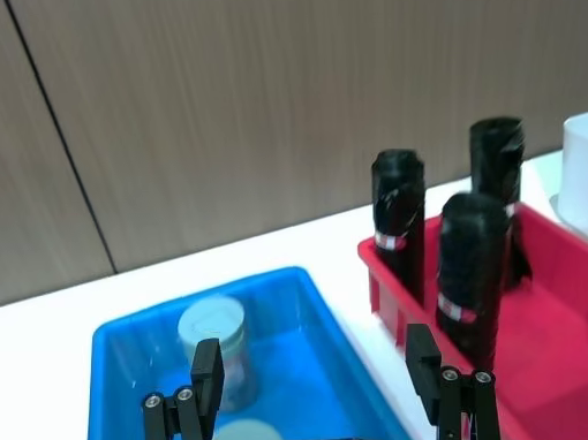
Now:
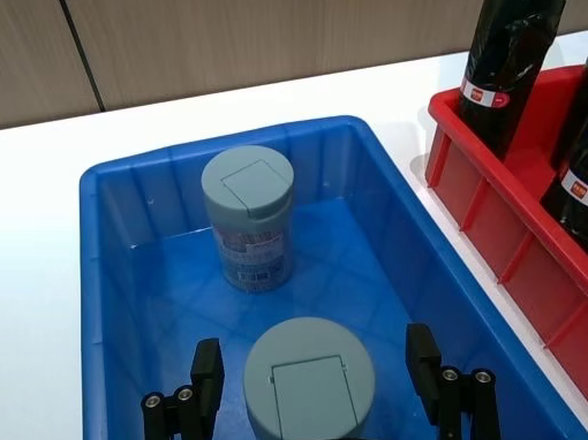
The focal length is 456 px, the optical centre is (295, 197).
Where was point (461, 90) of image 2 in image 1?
[375, 237]
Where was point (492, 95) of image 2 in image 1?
[393, 240]
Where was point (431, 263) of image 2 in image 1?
[349, 373]
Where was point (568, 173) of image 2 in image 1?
[440, 295]
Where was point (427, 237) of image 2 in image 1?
[344, 354]
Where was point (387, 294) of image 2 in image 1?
[334, 405]
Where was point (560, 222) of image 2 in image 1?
[445, 333]
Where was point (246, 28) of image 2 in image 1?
[225, 200]
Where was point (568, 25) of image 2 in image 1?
hidden
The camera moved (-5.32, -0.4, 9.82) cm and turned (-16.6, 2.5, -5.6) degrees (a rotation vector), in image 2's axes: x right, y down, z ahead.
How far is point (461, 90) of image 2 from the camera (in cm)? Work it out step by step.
Same point in image 1: (375, 237)
Lens distortion: small
With the camera's turn undone = (375, 237) rotated by (16.6, -2.5, 5.6) degrees = (358, 111)
Parallax in x = 358 - 461 = -103 px
Pixels from centre = 358 - 295 = 63 px
Depth = (focal length × move right - pixels from centre × move ahead) / parallax = (456 × (-5.32) - 63 × 9.82) / (-103) = (-2425.92 - 618.66) / (-103) = -3044.58 / (-103) = 29.6 cm
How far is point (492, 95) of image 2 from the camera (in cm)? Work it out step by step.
Same point in image 1: (393, 240)
Lens distortion: small
With the camera's turn undone = (393, 240) rotated by (16.6, -2.5, 5.6) degrees = (375, 116)
Parallax in x = 375 - 492 = -117 px
Pixels from centre = 375 - 295 = 80 px
Depth = (focal length × move right - pixels from centre × move ahead) / parallax = (456 × (-5.32) - 80 × 9.82) / (-117) = (-2425.92 - 785.6) / (-117) = -3211.52 / (-117) = 27.4 cm
